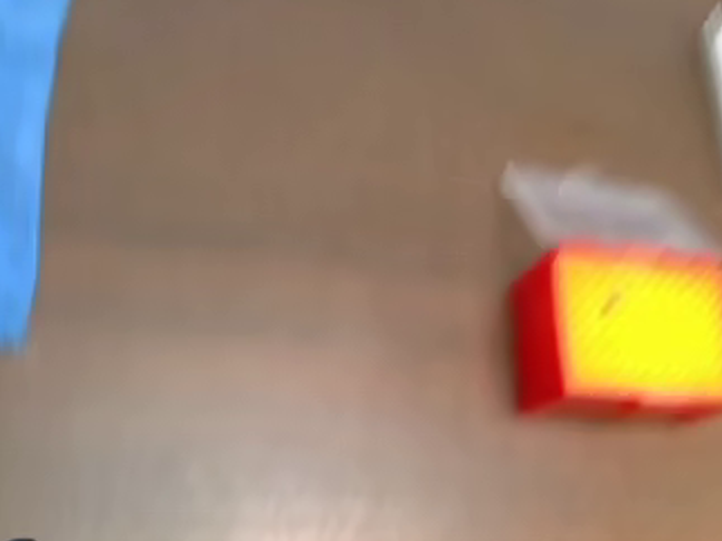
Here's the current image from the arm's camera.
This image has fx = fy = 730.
pixel column 90, row 39 depth (inches) = 17.1
range to pixel column 130, row 124 (inches) = 16.5
nearer the camera, pixel column 521, row 209 or pixel column 363, row 479 = pixel column 363, row 479
